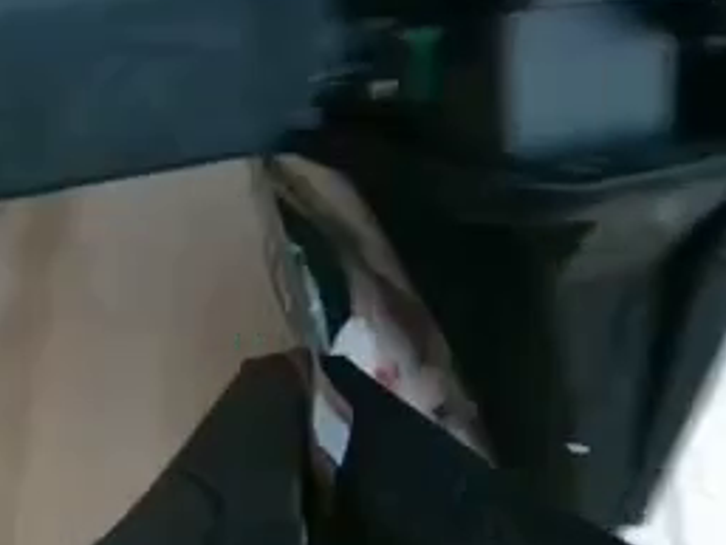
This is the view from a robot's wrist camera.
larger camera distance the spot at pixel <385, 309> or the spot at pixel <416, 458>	The spot at pixel <385, 309>.
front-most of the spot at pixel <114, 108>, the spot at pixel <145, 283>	The spot at pixel <114, 108>.
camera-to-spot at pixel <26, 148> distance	69 mm.
